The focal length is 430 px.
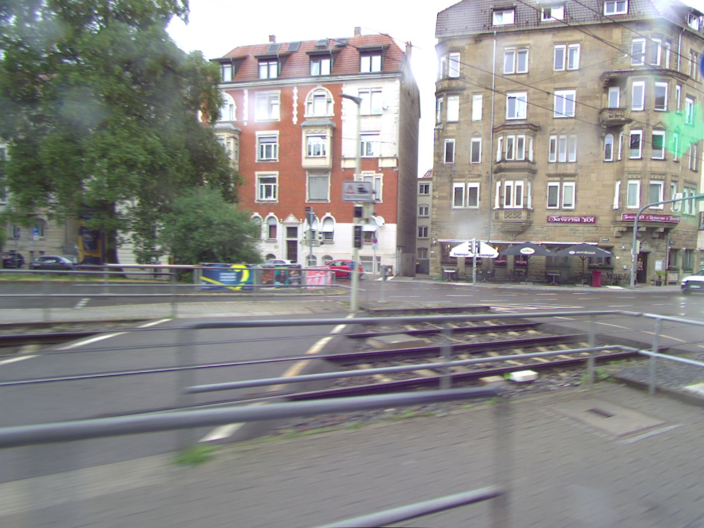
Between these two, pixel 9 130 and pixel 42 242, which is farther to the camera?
pixel 42 242

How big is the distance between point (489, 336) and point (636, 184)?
2902 cm

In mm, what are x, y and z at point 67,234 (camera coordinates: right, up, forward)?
(-29530, 2932, 47630)

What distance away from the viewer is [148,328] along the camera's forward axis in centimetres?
792

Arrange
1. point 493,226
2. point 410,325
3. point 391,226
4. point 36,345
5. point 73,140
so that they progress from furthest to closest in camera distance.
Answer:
1. point 391,226
2. point 493,226
3. point 73,140
4. point 410,325
5. point 36,345

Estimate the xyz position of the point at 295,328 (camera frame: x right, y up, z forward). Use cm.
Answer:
(-103, -117, 819)

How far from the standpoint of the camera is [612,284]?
2805cm

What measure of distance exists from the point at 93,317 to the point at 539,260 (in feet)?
103

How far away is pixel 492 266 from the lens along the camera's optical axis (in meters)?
34.3

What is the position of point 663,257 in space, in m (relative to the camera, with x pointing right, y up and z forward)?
(24.30, 0.49, 32.08)

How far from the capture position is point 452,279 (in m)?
29.4

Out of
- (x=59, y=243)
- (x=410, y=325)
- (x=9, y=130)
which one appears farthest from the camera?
(x=59, y=243)

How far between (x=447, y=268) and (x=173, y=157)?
2106 cm

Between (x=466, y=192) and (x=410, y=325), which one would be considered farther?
(x=466, y=192)

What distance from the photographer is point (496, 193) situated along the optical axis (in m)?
33.9

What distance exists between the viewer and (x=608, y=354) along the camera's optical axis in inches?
282

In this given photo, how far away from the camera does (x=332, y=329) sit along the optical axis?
27.3 feet

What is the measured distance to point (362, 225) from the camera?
113 feet

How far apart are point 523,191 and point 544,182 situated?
2010 millimetres

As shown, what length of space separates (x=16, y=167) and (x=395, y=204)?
2551 cm

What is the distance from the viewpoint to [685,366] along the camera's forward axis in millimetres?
5490

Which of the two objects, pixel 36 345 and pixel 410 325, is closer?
pixel 36 345

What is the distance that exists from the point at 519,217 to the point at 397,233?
10.5m
